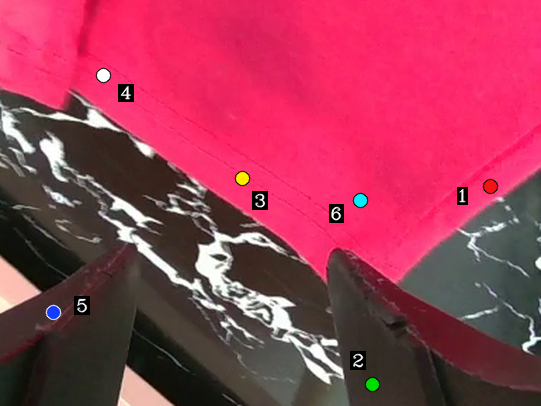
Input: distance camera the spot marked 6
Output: Depth: 16.6 cm.
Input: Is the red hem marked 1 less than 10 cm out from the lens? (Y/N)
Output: N
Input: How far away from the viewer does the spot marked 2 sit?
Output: I'd say 10.8 cm.
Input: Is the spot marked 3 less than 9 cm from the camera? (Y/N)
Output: N
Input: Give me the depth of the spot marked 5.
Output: Close to 9.2 cm.
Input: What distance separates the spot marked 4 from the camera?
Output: Estimated at 17.7 cm.
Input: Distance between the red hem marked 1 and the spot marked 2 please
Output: Looks like 6.6 cm.
